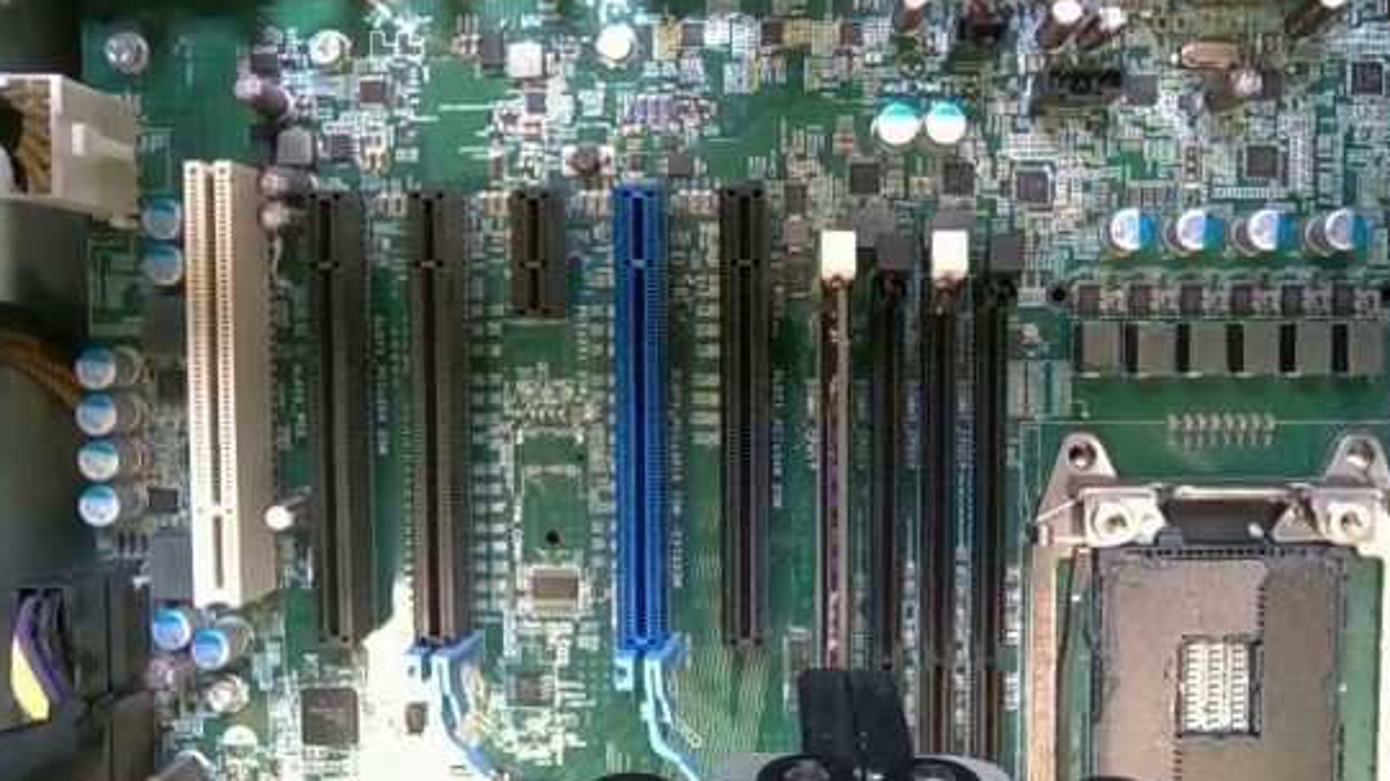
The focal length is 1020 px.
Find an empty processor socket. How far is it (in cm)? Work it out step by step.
Location: (1214, 653)
Edges: (1119, 675), (1337, 687)
Size in pixels = sqrt((1337 - 1119)**2 + (687 - 675)**2) = 218 px
Physical size ~ 4.4 cm
Depth = focal length * physical size / size in pixels = 1020 * 4.4 / 218 = 20.6 cm
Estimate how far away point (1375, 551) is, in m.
0.20
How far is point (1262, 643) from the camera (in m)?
0.20
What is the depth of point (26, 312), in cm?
19.6
